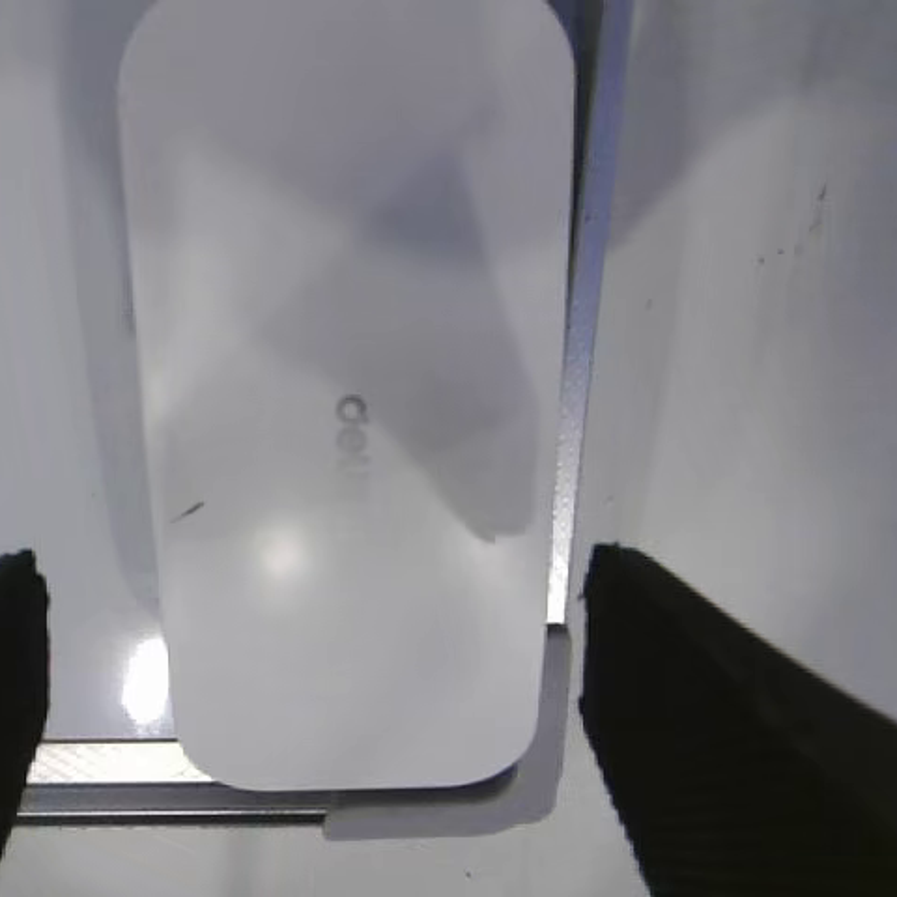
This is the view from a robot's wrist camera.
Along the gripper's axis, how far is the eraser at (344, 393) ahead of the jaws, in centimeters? approx. 2.9 cm
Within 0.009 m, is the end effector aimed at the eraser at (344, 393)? nope
